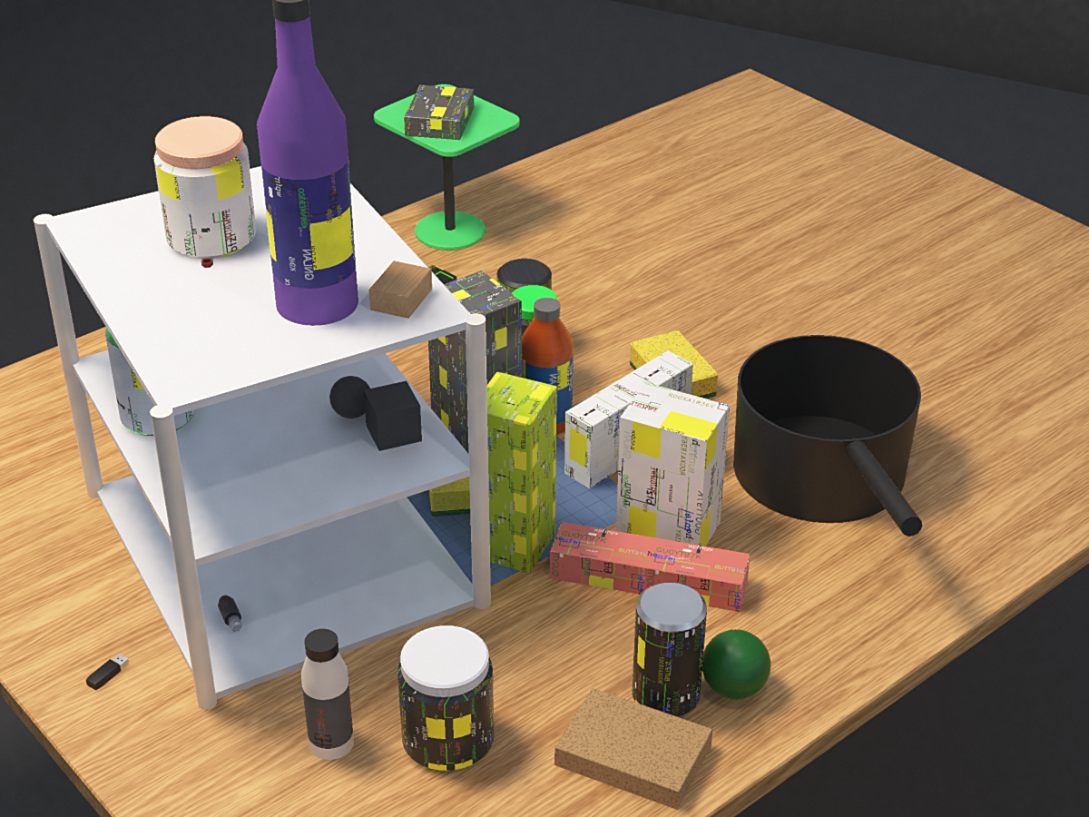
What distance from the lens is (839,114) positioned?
8.825 ft

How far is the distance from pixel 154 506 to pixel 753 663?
1.920ft

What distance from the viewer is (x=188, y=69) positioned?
4.430 m

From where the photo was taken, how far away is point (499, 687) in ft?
5.597

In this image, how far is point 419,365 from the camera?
7.040 ft

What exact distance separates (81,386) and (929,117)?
2.858 m

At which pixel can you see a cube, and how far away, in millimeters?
(393, 416), 1697 millimeters

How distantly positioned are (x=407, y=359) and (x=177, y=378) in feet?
2.149

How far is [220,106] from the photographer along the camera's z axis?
13.991 feet

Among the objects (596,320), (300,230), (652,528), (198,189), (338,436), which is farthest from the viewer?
(596,320)

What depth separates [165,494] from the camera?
152.5 centimetres

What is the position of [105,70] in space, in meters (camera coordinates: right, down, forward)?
(-1.111, -0.856, 4.424)

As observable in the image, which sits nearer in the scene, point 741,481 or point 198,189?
point 198,189

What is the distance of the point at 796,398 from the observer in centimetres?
204.3

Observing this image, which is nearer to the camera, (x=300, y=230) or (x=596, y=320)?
(x=300, y=230)

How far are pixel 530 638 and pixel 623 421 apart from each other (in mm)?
241

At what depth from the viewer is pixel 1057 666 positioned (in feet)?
8.963

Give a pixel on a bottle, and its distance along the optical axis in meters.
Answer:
(549, 355), 1.964 meters

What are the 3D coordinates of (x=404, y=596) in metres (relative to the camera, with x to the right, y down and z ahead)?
(-0.144, 0.194, 1.798)
